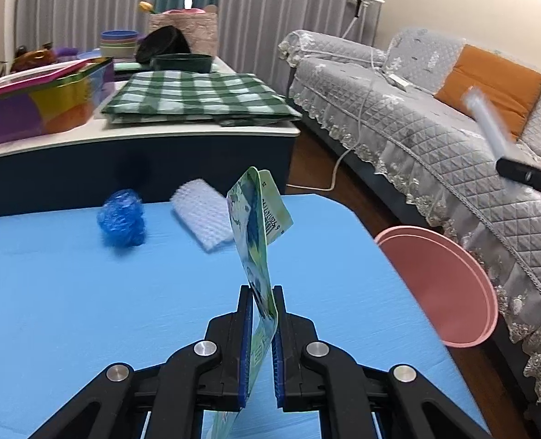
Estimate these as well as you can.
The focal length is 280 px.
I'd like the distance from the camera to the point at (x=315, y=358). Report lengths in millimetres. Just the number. 70
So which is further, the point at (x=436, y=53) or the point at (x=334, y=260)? point at (x=436, y=53)
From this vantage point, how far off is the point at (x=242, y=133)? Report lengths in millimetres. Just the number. 340
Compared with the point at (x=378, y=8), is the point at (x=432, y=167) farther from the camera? No.
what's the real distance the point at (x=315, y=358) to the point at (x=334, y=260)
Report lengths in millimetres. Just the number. 266
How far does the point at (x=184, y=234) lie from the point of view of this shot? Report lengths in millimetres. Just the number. 325
